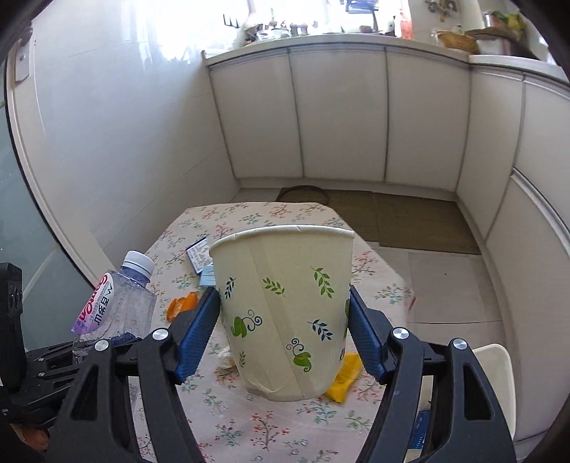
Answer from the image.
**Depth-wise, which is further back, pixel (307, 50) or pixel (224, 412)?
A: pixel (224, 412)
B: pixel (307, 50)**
B

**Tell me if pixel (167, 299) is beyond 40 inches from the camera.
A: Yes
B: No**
B

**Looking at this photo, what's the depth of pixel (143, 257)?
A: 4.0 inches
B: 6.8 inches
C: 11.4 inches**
B

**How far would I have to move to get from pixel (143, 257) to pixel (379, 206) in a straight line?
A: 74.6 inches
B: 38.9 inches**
B

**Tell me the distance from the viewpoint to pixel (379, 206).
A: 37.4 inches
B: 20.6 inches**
A

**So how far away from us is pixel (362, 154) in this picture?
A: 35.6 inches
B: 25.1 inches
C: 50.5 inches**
A

